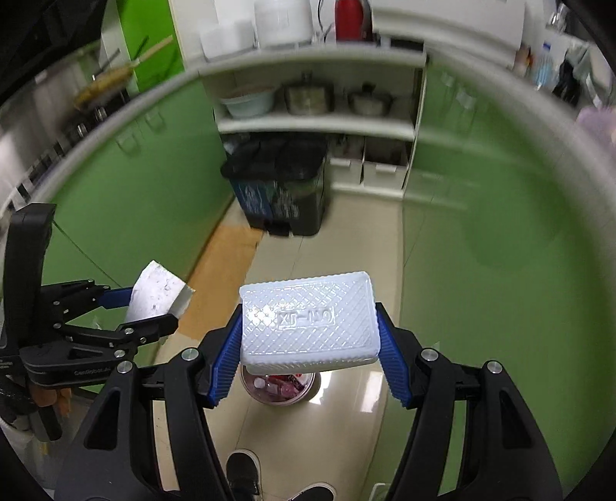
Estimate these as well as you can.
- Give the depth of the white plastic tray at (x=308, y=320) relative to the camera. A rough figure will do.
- Roughly 4 in.
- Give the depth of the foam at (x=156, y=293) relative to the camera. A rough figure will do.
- Roughly 7 in.
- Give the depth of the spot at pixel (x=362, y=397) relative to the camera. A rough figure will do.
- Roughly 27 in.
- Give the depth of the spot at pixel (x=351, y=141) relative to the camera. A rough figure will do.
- Roughly 45 in.
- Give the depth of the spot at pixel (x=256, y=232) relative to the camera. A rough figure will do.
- Roughly 45 in.
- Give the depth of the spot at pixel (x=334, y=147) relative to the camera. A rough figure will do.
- Roughly 43 in.
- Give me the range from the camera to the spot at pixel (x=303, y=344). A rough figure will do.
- Roughly 4 in.
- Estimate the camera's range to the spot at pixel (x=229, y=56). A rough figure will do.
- Roughly 30 in.
